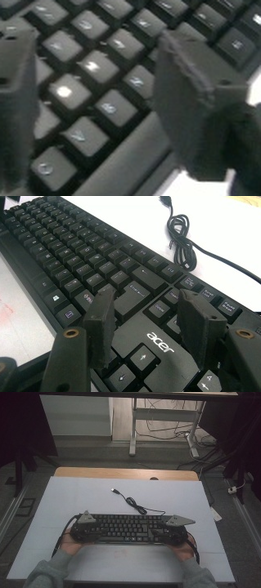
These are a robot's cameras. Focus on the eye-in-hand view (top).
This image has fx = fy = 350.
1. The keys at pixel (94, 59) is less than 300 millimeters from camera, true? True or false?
true
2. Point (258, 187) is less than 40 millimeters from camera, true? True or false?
false
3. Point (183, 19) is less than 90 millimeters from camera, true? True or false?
false
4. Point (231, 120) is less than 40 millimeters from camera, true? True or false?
false
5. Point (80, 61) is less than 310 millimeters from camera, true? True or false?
true
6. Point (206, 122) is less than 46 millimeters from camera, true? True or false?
false
